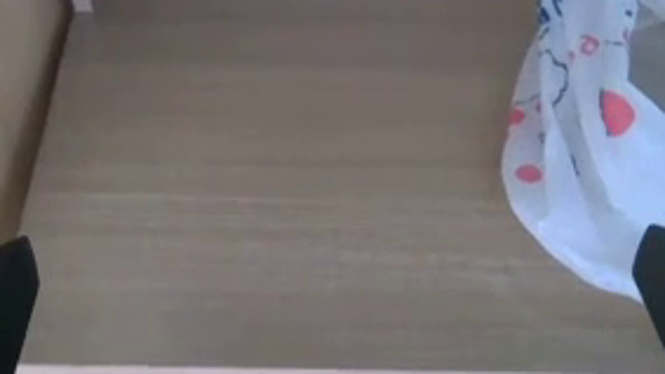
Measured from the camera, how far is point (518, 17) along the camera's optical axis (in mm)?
673

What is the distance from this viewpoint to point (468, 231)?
1.706 ft

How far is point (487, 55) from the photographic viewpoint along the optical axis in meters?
0.64

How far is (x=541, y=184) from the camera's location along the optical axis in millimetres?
496

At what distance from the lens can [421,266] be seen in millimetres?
498

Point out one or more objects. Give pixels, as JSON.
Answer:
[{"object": "bag", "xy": [637, 90]}]

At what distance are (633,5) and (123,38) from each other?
357 mm

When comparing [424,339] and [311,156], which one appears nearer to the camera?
[424,339]

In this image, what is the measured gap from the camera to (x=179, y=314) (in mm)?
460

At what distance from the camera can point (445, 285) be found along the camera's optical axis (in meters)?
0.49

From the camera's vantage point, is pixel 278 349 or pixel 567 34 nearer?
pixel 278 349

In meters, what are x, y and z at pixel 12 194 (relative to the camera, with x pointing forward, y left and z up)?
(0.527, 0.220, -0.005)

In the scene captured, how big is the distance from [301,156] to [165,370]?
18.4cm

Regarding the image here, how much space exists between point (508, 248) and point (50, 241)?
11.43 inches

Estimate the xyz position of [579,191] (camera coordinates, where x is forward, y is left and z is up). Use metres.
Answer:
(0.485, -0.142, -0.005)

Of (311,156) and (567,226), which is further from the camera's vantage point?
(311,156)

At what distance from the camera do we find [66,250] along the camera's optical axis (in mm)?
482

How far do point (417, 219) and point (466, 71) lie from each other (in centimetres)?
15.5
